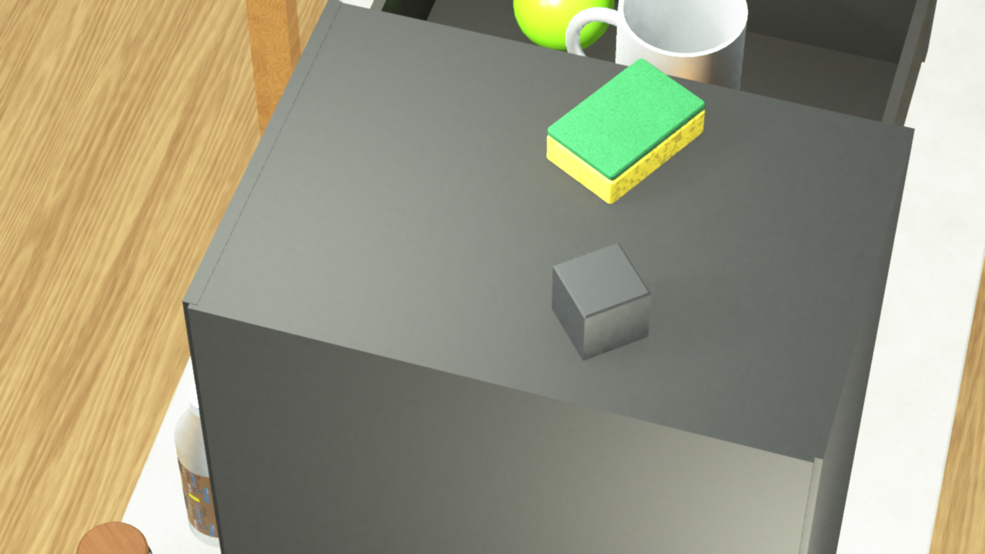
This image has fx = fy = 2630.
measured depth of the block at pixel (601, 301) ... 5.0 feet
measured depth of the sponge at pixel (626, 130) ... 5.4 feet
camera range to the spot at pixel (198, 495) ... 6.9 feet
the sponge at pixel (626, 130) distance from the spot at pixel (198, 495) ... 2.0 feet
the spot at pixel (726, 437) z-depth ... 5.0 feet
